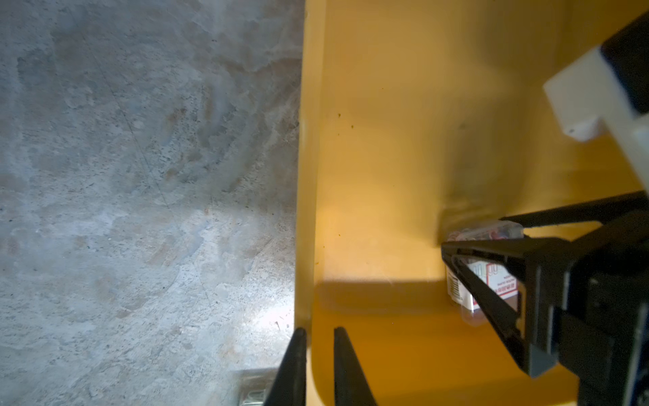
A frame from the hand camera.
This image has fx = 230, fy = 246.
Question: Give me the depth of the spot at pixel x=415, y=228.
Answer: About 7.1 in.

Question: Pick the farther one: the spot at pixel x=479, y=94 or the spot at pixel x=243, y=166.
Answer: It would be the spot at pixel x=479, y=94.

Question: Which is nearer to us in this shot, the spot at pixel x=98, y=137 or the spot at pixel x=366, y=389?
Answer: Should be the spot at pixel x=366, y=389.

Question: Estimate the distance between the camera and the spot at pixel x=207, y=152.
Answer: Roughly 5.8 in.

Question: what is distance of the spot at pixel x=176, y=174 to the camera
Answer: Around 5.7 in.

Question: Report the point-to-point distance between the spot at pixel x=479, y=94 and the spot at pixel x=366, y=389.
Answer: Around 8.0 in.

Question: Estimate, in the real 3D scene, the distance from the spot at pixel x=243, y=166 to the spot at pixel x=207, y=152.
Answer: My estimate is 0.9 in.

